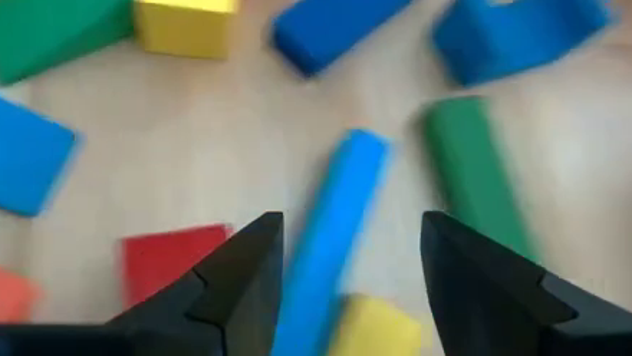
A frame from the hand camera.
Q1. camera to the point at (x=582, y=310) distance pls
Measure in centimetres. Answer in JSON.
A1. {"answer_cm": 6.4}

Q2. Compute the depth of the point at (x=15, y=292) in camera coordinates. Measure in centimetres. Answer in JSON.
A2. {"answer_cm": 12.9}

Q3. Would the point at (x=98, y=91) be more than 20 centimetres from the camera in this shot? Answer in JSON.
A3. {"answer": false}

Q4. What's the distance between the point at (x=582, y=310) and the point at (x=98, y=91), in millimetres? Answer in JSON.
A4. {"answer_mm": 151}

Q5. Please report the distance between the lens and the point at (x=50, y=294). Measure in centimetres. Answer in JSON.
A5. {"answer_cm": 13.6}

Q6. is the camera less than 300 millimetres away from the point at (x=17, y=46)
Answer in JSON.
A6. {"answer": true}

